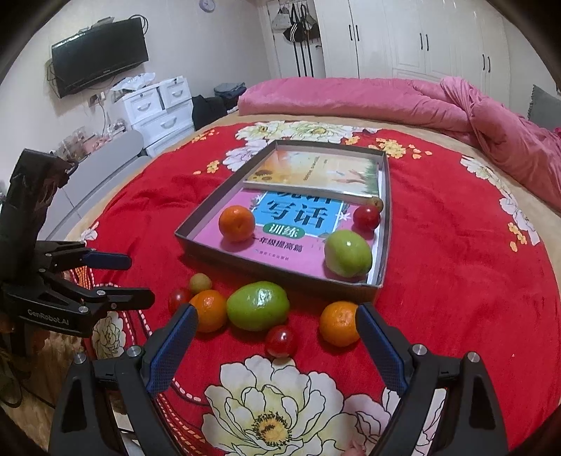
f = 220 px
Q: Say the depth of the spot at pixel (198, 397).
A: 14.1 cm from the camera.
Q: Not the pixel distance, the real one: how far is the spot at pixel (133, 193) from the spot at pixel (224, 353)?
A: Roughly 41.3 cm.
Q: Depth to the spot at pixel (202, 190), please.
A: That's 35.5 cm.
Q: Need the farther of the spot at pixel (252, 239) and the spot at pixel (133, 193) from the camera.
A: The spot at pixel (133, 193), it's more distant.
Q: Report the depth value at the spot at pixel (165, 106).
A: 112.5 cm from the camera.
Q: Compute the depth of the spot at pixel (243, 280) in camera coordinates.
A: Estimated at 21.8 cm.
